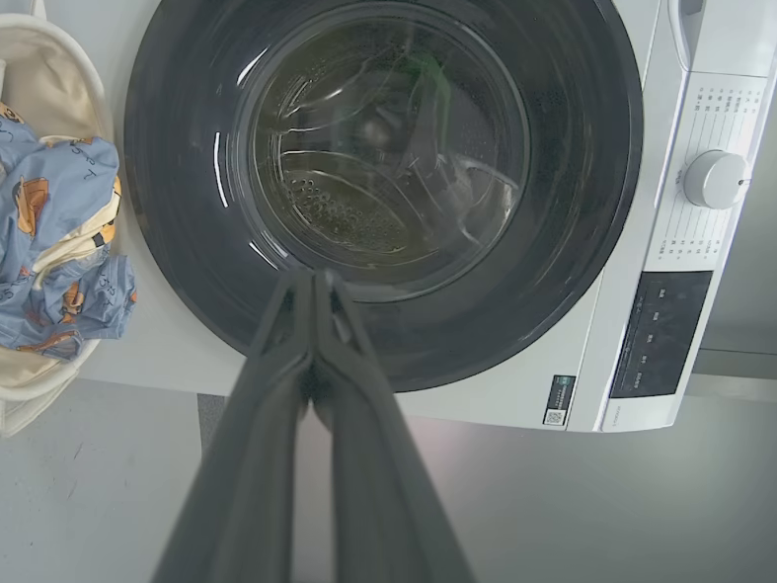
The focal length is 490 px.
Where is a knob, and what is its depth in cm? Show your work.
Location: (716, 184)
Endpoints: (710, 208), (722, 152)
Size in pixels = √((722 − 710)² + (208 − 152)²) = 57 px
True size ≈ 5.6 cm
Depth = focal length × true size ÷ size in pixels = 490 × 5.6 ÷ 57 = 48.1 cm
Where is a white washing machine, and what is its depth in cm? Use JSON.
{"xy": [439, 73], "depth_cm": 48.8}
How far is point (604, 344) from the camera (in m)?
0.542
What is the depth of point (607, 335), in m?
0.538
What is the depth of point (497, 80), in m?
0.473
